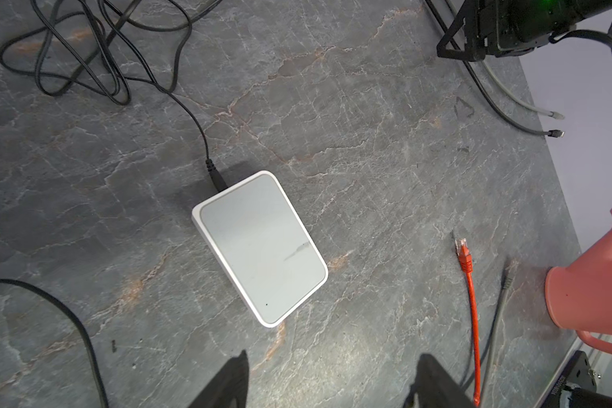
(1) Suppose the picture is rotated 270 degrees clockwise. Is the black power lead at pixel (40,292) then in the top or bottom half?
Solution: bottom
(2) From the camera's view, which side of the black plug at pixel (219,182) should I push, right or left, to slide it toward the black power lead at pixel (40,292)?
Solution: right
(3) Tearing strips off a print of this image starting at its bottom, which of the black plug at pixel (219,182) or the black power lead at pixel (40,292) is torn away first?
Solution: the black power lead
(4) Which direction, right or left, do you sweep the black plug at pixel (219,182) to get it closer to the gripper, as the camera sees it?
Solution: right
